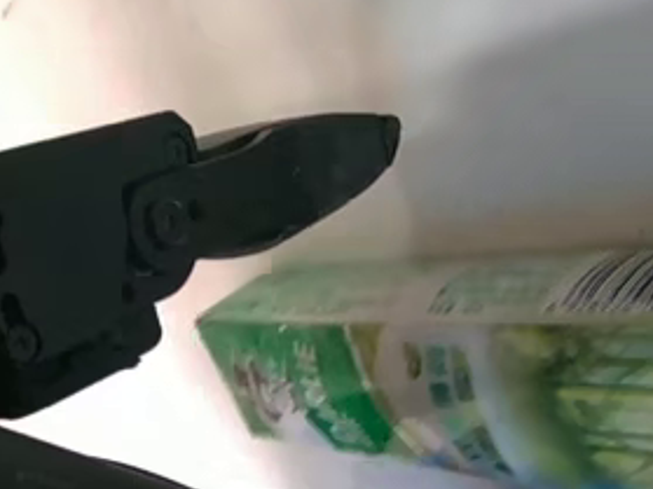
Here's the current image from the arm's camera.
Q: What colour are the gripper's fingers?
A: Black
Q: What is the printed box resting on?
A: The box is resting on a plain, pale surface.
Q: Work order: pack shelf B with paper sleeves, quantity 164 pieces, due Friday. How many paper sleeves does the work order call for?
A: 164 pieces
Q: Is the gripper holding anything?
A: No, the gripper doesn't appear to be holding anything.
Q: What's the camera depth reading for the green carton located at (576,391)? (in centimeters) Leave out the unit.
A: 13.2
